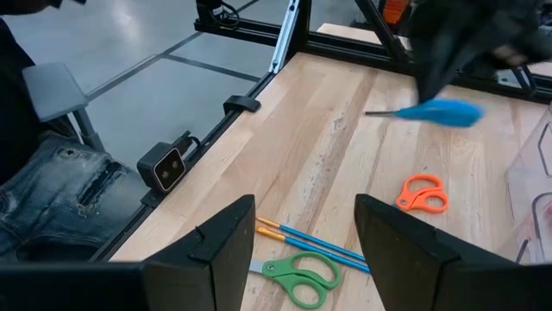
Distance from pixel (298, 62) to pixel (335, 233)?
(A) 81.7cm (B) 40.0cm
(B)
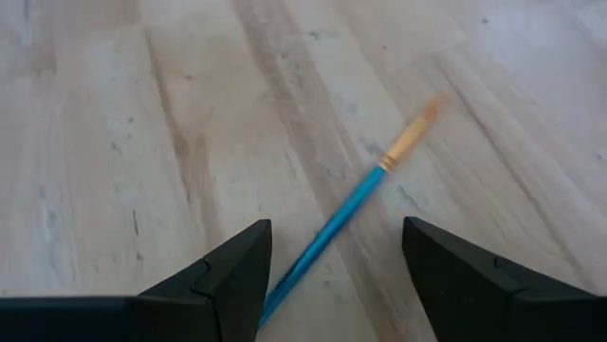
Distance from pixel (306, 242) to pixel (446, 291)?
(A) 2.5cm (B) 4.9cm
(B)
